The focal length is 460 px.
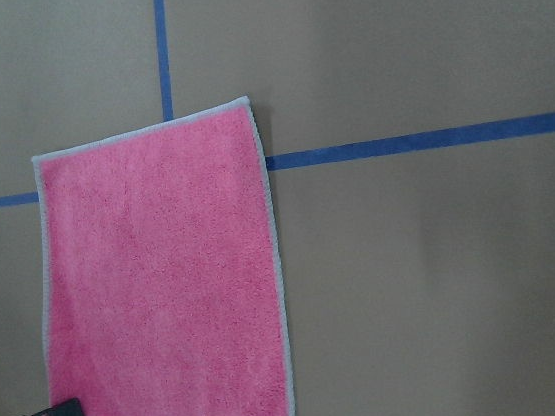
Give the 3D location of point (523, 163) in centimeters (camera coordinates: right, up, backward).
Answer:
(12.3, 2.2, -22.9)

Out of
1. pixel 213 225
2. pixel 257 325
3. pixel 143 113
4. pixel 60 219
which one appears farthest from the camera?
pixel 60 219

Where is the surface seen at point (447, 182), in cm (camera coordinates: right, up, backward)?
(9.1, 1.4, -24.6)

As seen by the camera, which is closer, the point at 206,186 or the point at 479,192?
the point at 479,192

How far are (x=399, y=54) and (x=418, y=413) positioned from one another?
20.1 cm

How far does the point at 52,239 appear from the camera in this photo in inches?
15.78

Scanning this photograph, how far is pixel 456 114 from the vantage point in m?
0.245

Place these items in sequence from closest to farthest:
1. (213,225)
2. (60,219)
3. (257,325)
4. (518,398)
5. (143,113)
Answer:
1. (518,398)
2. (257,325)
3. (213,225)
4. (143,113)
5. (60,219)

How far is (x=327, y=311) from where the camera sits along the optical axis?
0.277 meters

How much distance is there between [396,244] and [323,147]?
2.88 inches

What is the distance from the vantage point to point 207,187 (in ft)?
1.054

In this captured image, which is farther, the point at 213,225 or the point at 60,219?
the point at 60,219

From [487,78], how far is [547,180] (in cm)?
6.0

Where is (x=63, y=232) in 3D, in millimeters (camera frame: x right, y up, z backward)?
(-181, -21, -394)

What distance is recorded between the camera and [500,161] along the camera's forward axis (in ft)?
0.767

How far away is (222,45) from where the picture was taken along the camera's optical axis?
0.320 m

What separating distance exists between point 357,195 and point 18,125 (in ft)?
1.088

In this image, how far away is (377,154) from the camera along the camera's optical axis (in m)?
0.265

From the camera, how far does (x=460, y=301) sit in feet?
0.791

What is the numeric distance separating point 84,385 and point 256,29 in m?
0.307

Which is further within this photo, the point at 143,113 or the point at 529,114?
the point at 143,113

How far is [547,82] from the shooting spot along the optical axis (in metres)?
0.225

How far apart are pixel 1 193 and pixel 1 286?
8.7cm
